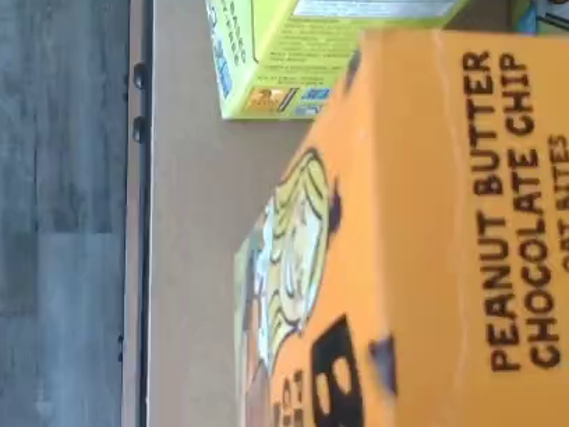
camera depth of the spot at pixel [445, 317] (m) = 0.116
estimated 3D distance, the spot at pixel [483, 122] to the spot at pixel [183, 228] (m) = 0.156
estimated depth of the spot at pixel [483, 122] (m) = 0.125
